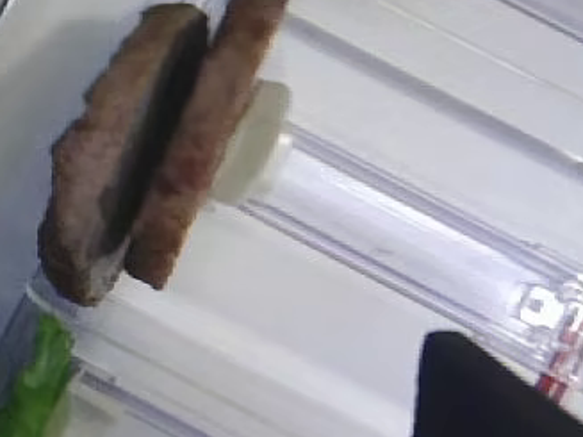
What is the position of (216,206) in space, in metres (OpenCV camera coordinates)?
(-0.026, -0.004, 0.301)

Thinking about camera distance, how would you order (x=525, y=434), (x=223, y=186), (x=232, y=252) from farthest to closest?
(x=232, y=252) > (x=223, y=186) > (x=525, y=434)

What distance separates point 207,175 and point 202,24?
1.73 inches

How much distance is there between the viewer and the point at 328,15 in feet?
0.992

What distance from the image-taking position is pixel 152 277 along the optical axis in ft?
0.763

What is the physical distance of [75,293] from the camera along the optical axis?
23.2 cm

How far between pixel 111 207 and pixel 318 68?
11.7 cm

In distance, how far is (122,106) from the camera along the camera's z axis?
8.02 inches

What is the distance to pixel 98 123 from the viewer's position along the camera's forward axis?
202mm

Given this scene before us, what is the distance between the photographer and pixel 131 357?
30.0 cm

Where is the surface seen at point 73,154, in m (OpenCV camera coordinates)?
(-0.051, -0.015, 0.200)

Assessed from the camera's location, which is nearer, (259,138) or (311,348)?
(259,138)

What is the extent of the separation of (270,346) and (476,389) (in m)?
0.204

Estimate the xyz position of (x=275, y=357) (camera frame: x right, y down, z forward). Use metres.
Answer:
(-0.006, 0.048, 0.304)

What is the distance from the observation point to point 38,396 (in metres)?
0.219

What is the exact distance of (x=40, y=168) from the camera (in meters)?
0.297

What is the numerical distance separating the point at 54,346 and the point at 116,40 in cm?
11.3

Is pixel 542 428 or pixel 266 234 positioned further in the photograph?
pixel 266 234

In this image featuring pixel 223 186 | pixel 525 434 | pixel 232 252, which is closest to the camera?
pixel 525 434

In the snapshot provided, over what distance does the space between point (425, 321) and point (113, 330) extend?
10.8 centimetres

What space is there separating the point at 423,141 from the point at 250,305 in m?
0.083

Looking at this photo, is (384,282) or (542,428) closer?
(542,428)

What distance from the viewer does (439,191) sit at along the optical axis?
0.307 meters
